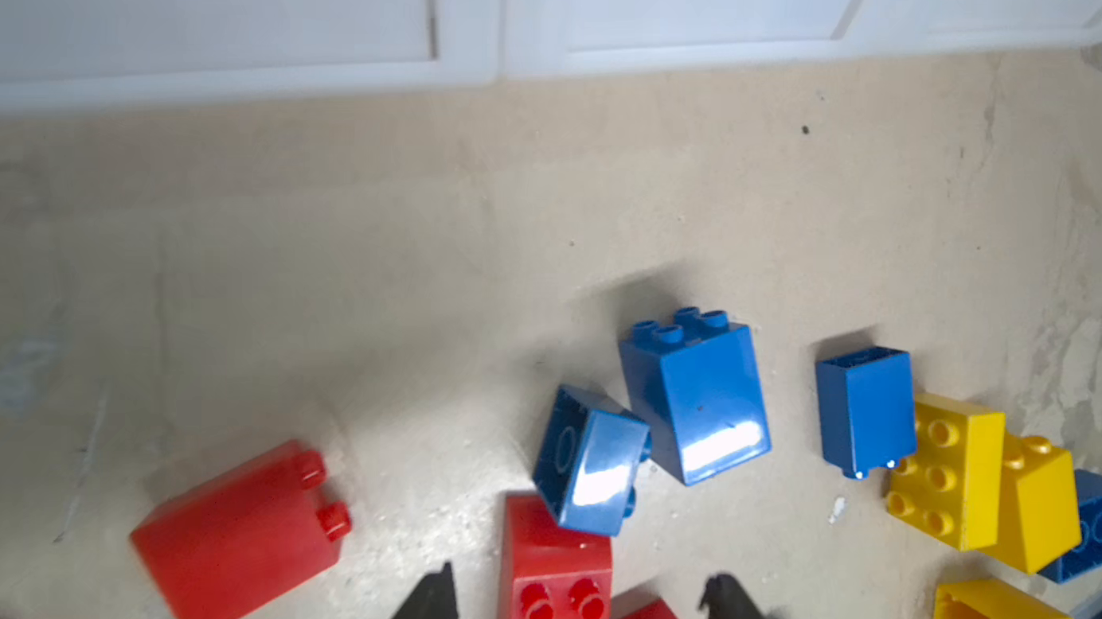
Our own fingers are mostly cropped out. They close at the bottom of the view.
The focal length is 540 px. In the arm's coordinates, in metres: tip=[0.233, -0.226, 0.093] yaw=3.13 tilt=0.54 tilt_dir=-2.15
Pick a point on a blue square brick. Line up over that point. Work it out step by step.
Blue square brick: pixel (866, 405)
Where the gripper would land: (501, 469)
Gap right in the picture ≈ 0.132 m
Gap up in the picture ≈ 0.014 m
Picture right, in the arm's axes = (cos(yaw), sin(yaw)) = (cos(3.13), sin(3.13)) = (-1.000, 0.012)
Picture up, in the arm's axes = (-sin(yaw), cos(yaw)) = (-0.012, -1.000)
Move = gap right × picture right + gap up × picture up = 0.132 × (-1.000, 0.012) + 0.014 × (-0.012, -1.000) = (-0.132, -0.012) m
New position = tip + move = (0.233, -0.226) + (-0.132, -0.012) = (0.101, -0.238) m
Distance to move = √((-0.132)² + (-0.012)²) = 0.133 m
Lined up already (within 0.02 m)? 0.133 ≥ 0.02, so no
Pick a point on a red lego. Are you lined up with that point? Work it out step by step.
Red lego: pixel (245, 538)
Where the gripper would land: (501, 469)
Gap right in the picture ≈ -0.067 m
Gap up in the picture ≈ -0.005 m
Picture right, in the arm's axes = (cos(yaw), sin(yaw)) = (cos(3.13), sin(3.13)) = (-1.000, 0.012)
Picture up, in the arm's axes = (-sin(yaw), cos(yaw)) = (-0.012, -1.000)
Move = gap right × picture right + gap up × picture up = -0.067 × (-1.000, 0.012) + (-0.005) × (-0.012, -1.000) = (0.067, 0.004) m
New position = tip + move = (0.233, -0.226) + (0.067, 0.004) = (0.300, -0.222) m
Distance to move = √(0.067² + 0.004²) = 0.067 m
Lined up (within 0.02 m)? 0.067 ≥ 0.02, so no
